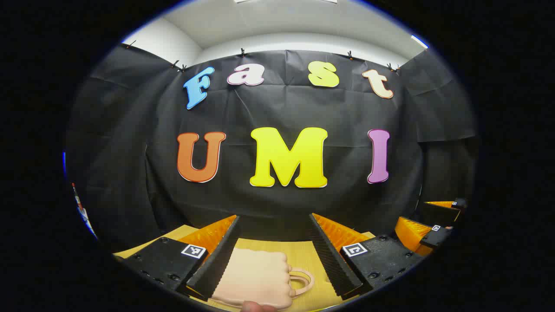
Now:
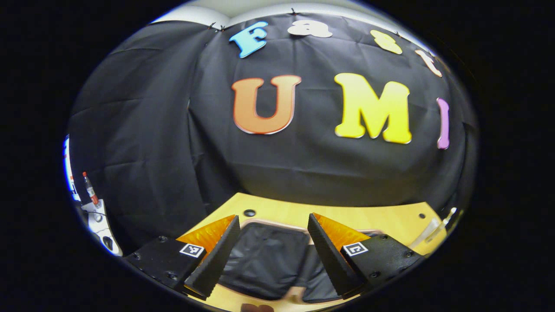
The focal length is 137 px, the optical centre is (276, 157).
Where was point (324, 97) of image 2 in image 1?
[242, 152]
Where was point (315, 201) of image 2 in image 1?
[242, 237]
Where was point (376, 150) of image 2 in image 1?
[288, 195]
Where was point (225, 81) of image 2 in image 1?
[173, 130]
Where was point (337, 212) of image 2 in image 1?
[263, 246]
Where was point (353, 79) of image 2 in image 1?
[267, 133]
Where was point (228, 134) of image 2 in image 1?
[173, 178]
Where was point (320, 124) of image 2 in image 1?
[239, 175]
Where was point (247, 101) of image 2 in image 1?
[186, 154]
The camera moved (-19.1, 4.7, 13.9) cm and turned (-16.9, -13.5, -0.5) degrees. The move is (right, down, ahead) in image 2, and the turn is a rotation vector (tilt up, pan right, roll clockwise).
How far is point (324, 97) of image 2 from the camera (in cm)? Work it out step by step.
In image 1: (242, 152)
Lens distortion: too large to triangulate
Depth by eye ≈ 43.7 cm
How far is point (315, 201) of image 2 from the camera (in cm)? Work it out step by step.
In image 1: (242, 237)
Lens distortion: too large to triangulate
Depth by eye ≈ 55.4 cm
